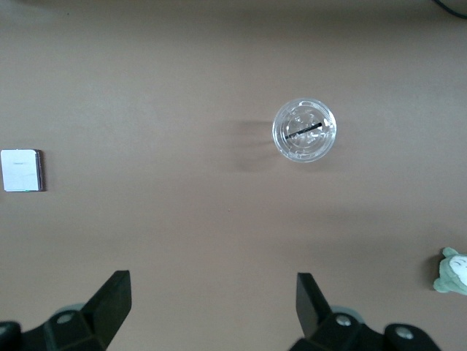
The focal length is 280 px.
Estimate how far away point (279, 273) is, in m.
0.602
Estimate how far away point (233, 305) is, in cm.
61.0
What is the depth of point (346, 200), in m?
0.586
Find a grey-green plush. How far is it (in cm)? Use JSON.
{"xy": [452, 271], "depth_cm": 54.6}
